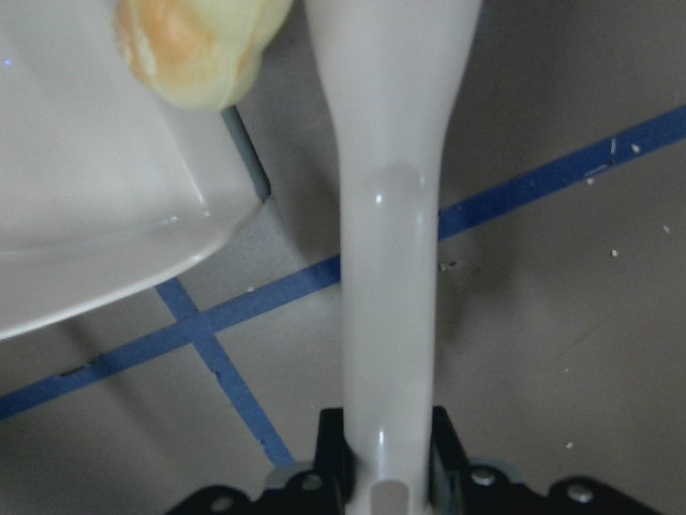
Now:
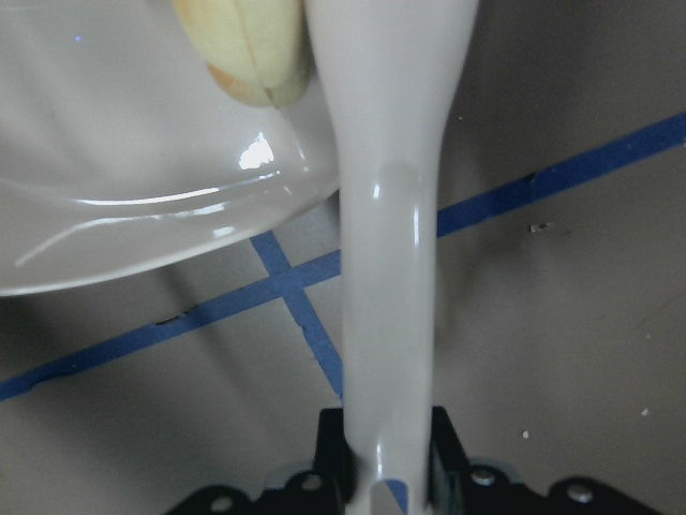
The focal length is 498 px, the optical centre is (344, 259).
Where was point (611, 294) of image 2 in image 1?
[526, 329]
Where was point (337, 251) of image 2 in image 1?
[245, 294]
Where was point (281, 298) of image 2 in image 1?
[191, 344]
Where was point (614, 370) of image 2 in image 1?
[536, 404]
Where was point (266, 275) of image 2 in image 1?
[173, 321]
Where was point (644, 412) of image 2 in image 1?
[569, 445]
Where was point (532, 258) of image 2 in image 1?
[444, 295]
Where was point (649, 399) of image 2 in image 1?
[572, 432]
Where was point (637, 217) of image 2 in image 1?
[545, 252]
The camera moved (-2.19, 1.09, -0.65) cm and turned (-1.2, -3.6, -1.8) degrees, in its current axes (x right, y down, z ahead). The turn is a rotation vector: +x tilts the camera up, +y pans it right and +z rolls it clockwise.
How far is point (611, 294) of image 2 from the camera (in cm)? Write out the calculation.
In image 1: (526, 329)
Lens distortion: small
With the camera's turn undone = (526, 329) rotated by (1.2, 3.6, 1.8) degrees = (560, 326)
Parallax in x = 560 - 611 = -51 px
Pixels from centre = 560 - 344 = 216 px
Depth = (focal length × move right - pixels from centre × move ahead) / parallax = (498 × (-2.19) - 216 × (-0.65)) / (-51) = (-1090.62 - (-140.4)) / (-51) = -950.22 / (-51) = 18.6 cm
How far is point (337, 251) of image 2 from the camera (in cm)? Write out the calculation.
In image 1: (245, 294)
Lens distortion: small
With the camera's turn undone = (245, 294) rotated by (1.2, 3.6, 1.8) degrees = (276, 281)
Parallax in x = 276 - 337 = -61 px
Pixels from centre = 276 - 344 = -68 px
Depth = (focal length × move right - pixels from centre × move ahead) / parallax = (498 × (-2.19) - (-68) × (-0.65)) / (-61) = (-1090.62 - 44.2) / (-61) = -1134.82 / (-61) = 18.6 cm
